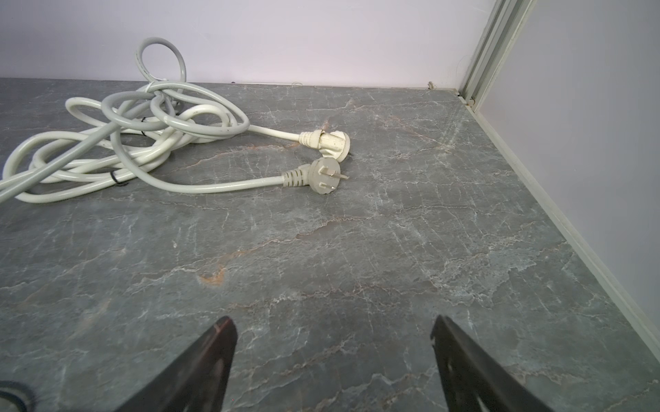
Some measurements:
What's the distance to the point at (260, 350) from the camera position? The range from the camera to the point at (260, 350) is 14.9 cm.
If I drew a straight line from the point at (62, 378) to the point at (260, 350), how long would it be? As the crow flies, the point at (62, 378) to the point at (260, 350) is 11.3 cm.
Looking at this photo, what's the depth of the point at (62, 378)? From the viewpoint of this photo, the point at (62, 378) is 13.6 cm away.
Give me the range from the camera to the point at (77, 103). Looking through the camera, the point at (77, 103) is about 23.5 cm away.
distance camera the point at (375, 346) The z-distance from the camera to the point at (375, 346) is 15.3 cm.
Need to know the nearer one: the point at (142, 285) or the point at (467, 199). Measured from the camera, the closer of the point at (142, 285) and the point at (467, 199) is the point at (142, 285).
